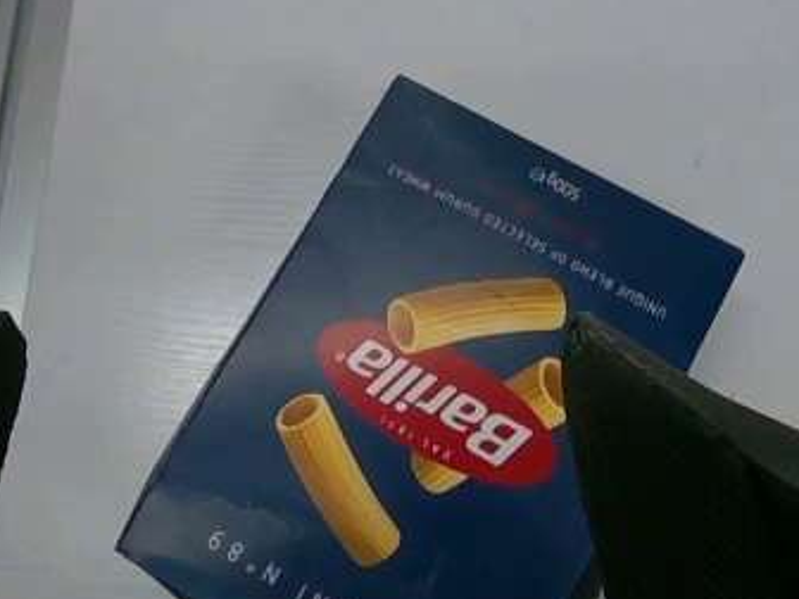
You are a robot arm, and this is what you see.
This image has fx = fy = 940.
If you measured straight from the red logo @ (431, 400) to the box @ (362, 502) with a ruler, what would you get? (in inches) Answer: About 1.6 in, straight-line.
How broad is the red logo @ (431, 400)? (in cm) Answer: I'd estimate 3.5 cm.
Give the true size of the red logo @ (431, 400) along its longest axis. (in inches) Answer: Maybe 3.4 in.
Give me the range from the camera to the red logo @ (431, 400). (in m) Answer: It's roughly 0.311 m from the lens.
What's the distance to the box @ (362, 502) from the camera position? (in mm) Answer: 307 mm.
